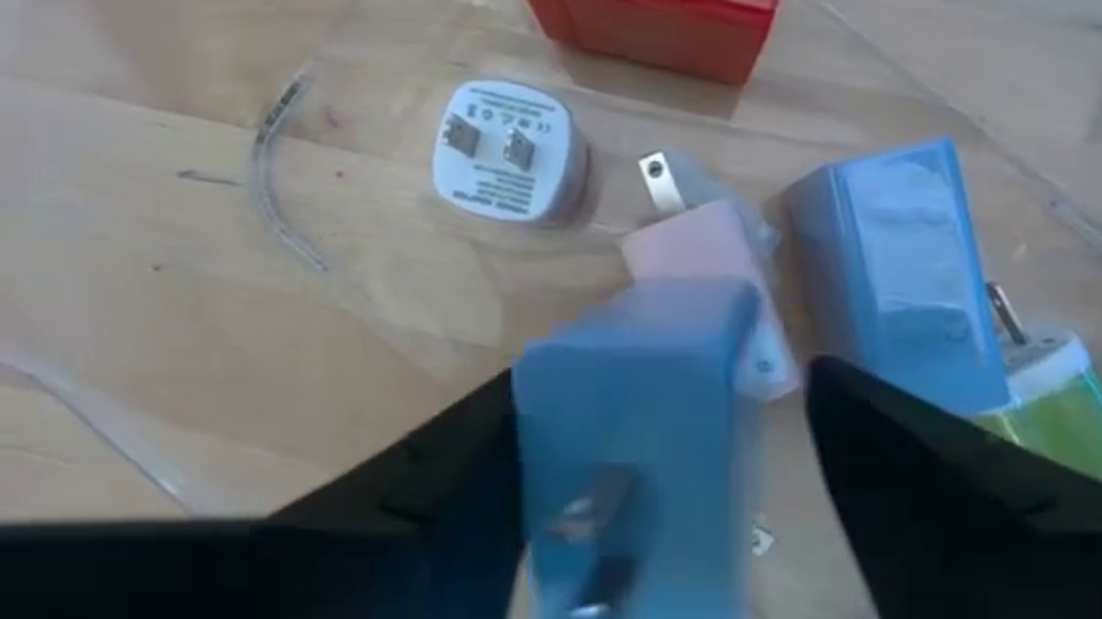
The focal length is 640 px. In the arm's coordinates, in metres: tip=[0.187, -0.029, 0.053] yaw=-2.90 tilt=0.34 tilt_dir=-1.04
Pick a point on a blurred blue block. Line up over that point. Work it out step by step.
Blurred blue block: pixel (637, 427)
Going straight down, the gripper lands at: (686, 385)
Gap right in the picture ≈ -0.006 m
Gap up in the picture ≈ 0.000 m
Picture right, in the arm's axes = (cos(yaw), sin(yaw)) = (cos(-2.90), sin(-2.90)) = (-0.971, -0.239)
Picture up, in the arm's axes = (-sin(yaw), cos(yaw)) = (0.239, -0.971)
Move = gap right × picture right + gap up × picture up = -0.006 × (-0.971, -0.239) + 0.000 × (0.239, -0.971) = (0.006, 0.001) m
Target = tip + move = (0.187, -0.029) + (0.006, 0.001) = (0.193, -0.028) m
Length of the move = √(0.006² + 0.001²) = 0.006 m
Lined up to begin with (within 0.02 m)? 0.006 < 0.02, so yes
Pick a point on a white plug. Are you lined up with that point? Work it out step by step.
White plug: pixel (505, 154)
Going straight down, the gripper lands at: (686, 385)
Gap right in the picture ≈ -0.040 m
Gap up in the picture ≈ 0.044 m
Picture right, in the arm's axes = (cos(yaw), sin(yaw)) = (cos(-2.90), sin(-2.90)) = (-0.971, -0.239)
Picture up, in the arm's axes = (-sin(yaw), cos(yaw)) = (0.239, -0.971)
Move = gap right × picture right + gap up × picture up = -0.040 × (-0.971, -0.239) + 0.044 × (0.239, -0.971) = (0.049, -0.033) m
Target = tip + move = (0.187, -0.029) + (0.049, -0.033) = (0.236, -0.062) m
Length of the move = √(0.049² + (-0.033)²) = 0.059 m
Lined up (within 0.02 m)? 0.059 ≥ 0.02, so no
